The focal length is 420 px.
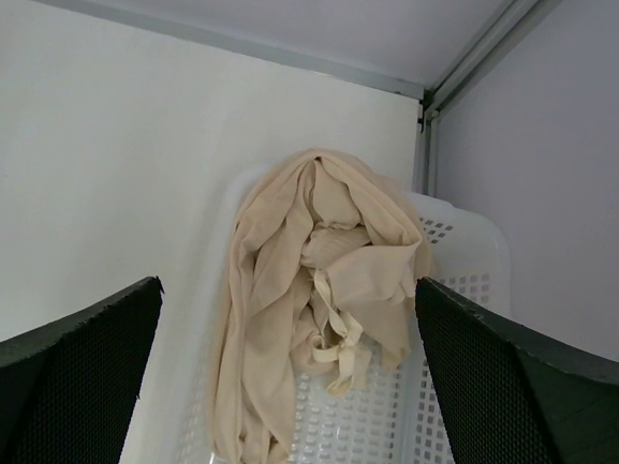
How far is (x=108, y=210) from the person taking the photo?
1.381 ft

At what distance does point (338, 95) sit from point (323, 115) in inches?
1.40

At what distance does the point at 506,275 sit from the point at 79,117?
1.502ft

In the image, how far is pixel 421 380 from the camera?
42.9cm

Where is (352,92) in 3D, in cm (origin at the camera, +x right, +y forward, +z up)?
(5.3, 52.6, 17.5)

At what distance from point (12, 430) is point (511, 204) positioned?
421 mm

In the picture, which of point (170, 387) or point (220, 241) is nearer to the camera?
point (220, 241)

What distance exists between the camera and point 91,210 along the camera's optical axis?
41.7 cm

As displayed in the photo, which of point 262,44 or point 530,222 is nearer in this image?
point 530,222

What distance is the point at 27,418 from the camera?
0.239 ft

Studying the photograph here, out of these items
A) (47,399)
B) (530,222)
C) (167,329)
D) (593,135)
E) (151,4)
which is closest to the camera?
(47,399)

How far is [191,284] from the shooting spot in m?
0.42

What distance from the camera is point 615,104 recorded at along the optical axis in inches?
12.22

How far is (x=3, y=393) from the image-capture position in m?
0.07

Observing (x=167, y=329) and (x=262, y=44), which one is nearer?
(x=167, y=329)

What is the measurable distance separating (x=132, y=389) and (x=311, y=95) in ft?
1.47

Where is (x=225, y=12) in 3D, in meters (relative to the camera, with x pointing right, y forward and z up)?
(-0.098, 0.482, 0.257)

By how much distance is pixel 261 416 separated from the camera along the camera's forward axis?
13.98 inches

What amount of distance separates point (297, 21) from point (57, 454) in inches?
19.63

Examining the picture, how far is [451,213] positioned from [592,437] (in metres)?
0.34

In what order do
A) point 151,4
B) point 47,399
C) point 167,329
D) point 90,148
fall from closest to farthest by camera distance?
point 47,399
point 167,329
point 90,148
point 151,4

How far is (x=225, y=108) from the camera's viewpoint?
0.48 meters

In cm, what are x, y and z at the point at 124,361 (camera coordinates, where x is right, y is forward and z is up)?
(-5.2, 11.6, -3.6)
